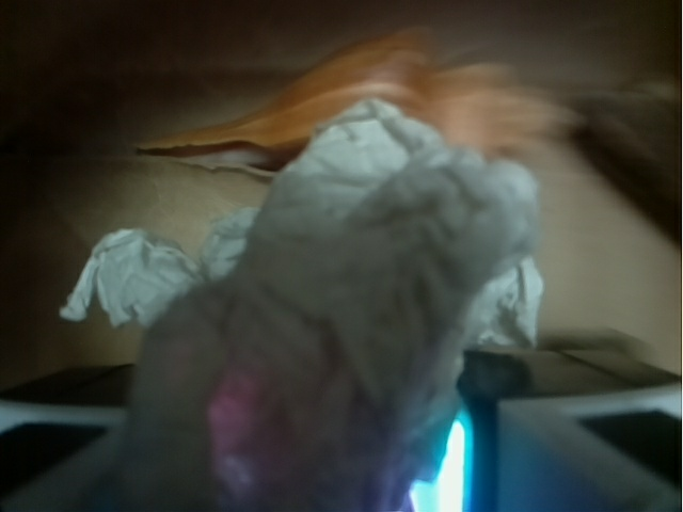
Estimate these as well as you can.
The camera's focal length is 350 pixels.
Relative to the camera, the spot at (655, 251) sits at a depth of 9.4 cm.
A straight line from the spot at (608, 150) to the spot at (596, 131) would be 0.7 cm long.
The real-world distance between the spot at (187, 69) and the spot at (644, 342) is approximately 15.0 cm.
Relative to the camera, the spot at (69, 193) sits at a depth of 9.2 cm.
The distance between the camera and the spot at (596, 131) comes out to 8.9 cm.
